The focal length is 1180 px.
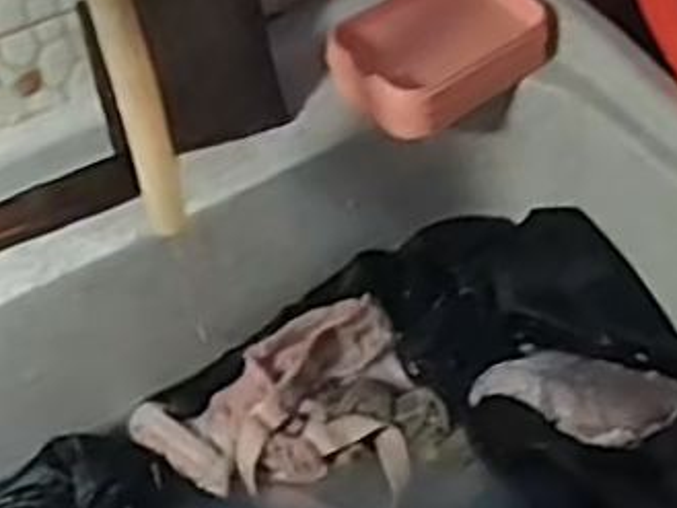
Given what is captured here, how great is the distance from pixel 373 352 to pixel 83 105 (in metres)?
0.22

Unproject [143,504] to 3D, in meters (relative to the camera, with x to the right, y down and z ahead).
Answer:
(-0.106, 0.137, 0.654)

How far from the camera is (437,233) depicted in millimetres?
759

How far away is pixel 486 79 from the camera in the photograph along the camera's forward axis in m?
0.69

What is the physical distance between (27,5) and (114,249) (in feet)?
0.44

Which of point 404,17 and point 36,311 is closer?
point 36,311

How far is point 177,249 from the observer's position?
2.127 feet

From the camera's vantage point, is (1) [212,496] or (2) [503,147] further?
(2) [503,147]

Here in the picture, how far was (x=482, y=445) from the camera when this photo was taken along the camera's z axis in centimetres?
66.7

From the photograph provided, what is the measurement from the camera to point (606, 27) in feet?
2.25

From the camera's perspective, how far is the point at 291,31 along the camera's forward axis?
716 mm

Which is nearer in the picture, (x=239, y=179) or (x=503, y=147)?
(x=239, y=179)

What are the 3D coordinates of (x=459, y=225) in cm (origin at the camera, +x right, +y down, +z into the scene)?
(7.9, -1.9, 76.2)

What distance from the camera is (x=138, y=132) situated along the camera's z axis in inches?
22.07

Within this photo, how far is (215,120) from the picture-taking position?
0.68m

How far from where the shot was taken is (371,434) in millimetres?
682

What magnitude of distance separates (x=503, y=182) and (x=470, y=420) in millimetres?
162

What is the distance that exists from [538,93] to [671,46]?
0.360 ft

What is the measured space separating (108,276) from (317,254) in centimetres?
13.5

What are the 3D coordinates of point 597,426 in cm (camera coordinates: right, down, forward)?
(14.0, 9.4, 62.8)

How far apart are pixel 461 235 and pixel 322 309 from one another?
10.7cm
